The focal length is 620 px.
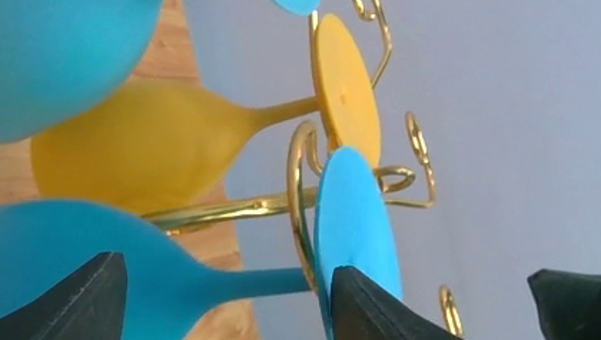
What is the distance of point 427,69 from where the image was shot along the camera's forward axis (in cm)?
83.8

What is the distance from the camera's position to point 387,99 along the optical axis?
0.86 meters

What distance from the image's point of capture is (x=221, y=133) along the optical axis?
30.1 cm

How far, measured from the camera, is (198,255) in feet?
2.50

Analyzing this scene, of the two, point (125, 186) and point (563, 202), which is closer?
point (125, 186)

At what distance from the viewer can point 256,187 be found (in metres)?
0.93

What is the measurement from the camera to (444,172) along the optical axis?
0.84 metres

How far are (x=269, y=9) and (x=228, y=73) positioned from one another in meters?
0.11

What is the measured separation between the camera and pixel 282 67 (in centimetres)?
90.5

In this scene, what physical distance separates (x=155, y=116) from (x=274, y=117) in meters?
0.06

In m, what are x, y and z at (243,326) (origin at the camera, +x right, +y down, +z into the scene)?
(-0.078, 0.213, 0.832)

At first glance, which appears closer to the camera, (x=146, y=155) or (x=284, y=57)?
(x=146, y=155)

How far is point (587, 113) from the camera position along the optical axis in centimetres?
78.0

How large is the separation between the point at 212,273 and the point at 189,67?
68.6cm

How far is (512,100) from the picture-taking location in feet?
2.65

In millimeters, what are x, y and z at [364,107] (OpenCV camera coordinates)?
(30, -30, 309)

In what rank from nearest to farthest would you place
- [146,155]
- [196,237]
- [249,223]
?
[146,155], [196,237], [249,223]

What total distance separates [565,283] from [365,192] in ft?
0.82

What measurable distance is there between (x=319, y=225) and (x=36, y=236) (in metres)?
0.11

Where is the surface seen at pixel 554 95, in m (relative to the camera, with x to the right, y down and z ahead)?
(0.304, -0.090, 0.791)

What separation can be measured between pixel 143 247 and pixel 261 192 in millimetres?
731

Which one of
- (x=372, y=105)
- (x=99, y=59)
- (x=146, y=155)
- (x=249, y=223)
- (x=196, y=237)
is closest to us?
(x=99, y=59)
